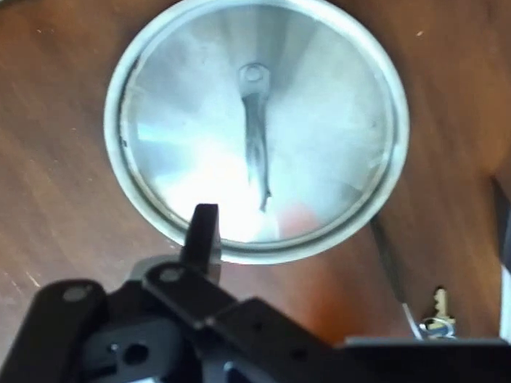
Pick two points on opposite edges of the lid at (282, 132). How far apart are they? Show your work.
Physical size ~ 19.3 cm
Edges: (115, 70), (398, 175)
Size in the image = sqrt((398 - 115)**2 + (175 - 70)**2) = 302 px
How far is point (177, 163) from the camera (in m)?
0.353
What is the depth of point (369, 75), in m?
0.325
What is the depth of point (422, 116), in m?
0.342
